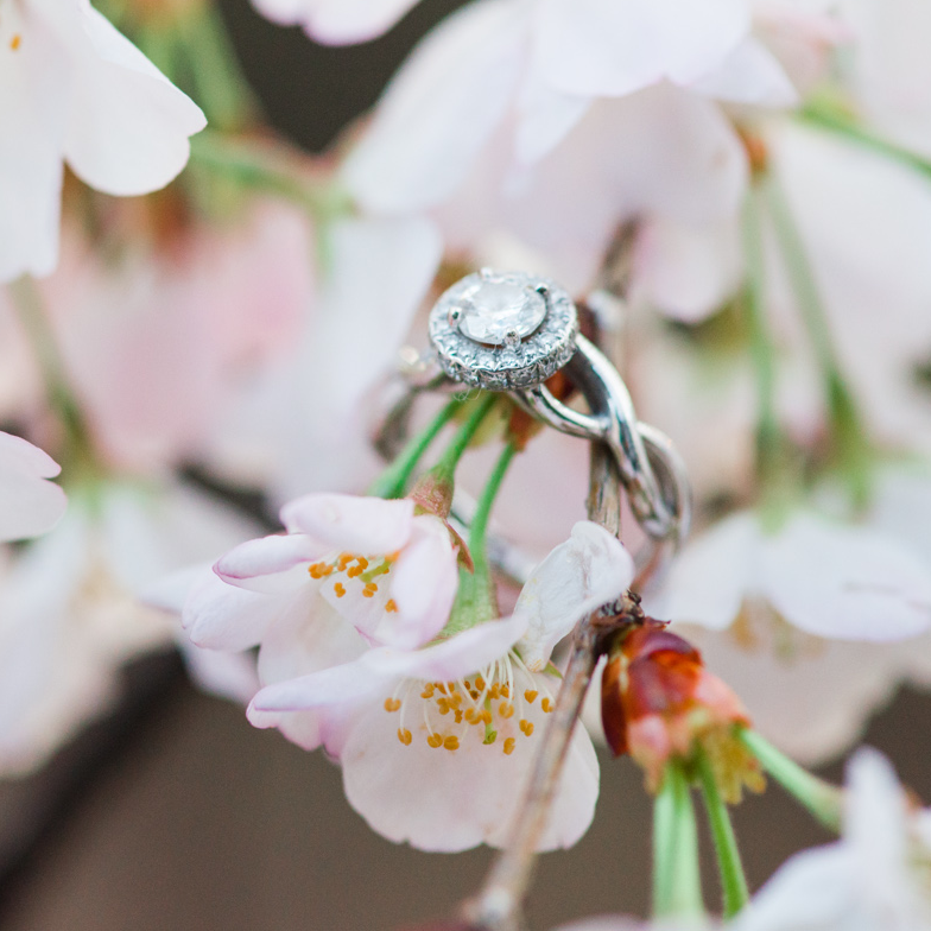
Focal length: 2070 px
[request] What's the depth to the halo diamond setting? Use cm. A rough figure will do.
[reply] Roughly 11 cm from the viewpoint.
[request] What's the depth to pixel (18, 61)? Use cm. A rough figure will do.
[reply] Roughly 13 cm from the viewpoint.
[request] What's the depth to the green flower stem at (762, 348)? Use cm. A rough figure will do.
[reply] Roughly 14 cm from the viewpoint.
